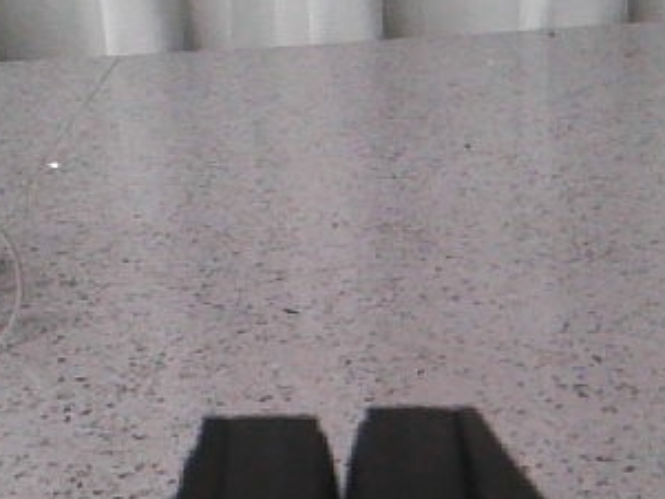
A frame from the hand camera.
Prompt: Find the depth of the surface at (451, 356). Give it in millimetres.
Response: About 332 mm

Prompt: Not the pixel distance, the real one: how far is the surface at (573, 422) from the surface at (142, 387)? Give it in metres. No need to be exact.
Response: About 0.13 m

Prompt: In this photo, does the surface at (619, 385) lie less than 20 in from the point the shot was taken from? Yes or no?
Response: Yes

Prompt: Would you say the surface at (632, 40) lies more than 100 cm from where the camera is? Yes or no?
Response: No

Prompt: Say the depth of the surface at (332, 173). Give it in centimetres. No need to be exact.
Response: About 48 cm

